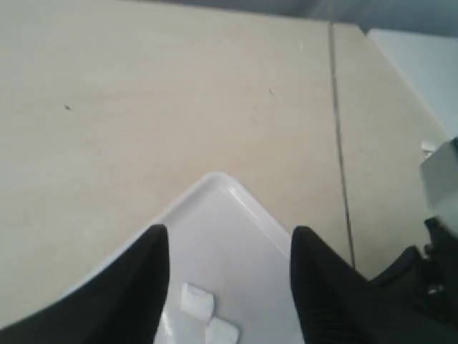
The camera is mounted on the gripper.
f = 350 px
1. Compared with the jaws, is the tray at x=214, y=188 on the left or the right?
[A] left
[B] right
[A]
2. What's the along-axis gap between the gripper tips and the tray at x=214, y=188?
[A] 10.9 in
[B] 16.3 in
[A]
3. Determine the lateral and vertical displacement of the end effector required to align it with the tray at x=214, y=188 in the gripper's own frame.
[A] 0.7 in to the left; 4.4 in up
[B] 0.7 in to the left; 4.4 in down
[B]
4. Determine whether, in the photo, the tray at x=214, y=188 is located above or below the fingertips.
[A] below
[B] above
[B]
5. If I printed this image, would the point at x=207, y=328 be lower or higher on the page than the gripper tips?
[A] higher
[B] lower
[B]
